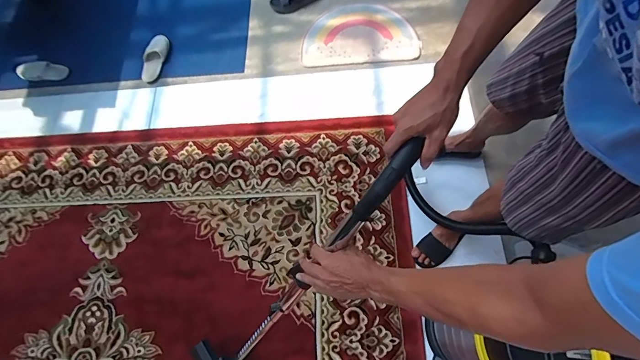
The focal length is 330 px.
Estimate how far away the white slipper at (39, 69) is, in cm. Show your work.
Edge pixels: (15, 71), (69, 70)
True span across the line of sight ≈ 24.1 cm
Apparent span = √((69 − 15)² + (71 − 70)²) = 54 px
Depth = focal length × true span / apparent span = 330 × 24.1 / 54 = 147.3 cm
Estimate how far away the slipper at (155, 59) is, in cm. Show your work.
Edge pixels: (164, 35), (145, 82)
True span across the line of sight ≈ 23.3 cm
Apparent span = √((164 − 145)² + (82 − 35)²) = 51 px
Depth = focal length × true span / apparent span = 330 × 23.3 / 51 = 150.8 cm
